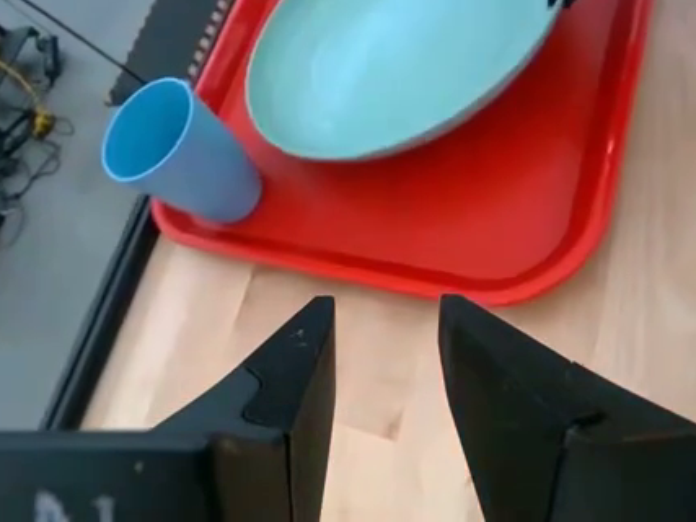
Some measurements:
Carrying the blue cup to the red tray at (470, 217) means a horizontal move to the right in the frame.
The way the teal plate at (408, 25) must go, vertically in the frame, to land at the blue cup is down.
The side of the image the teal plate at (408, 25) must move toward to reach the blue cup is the left.
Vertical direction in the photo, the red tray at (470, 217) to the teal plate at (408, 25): up.
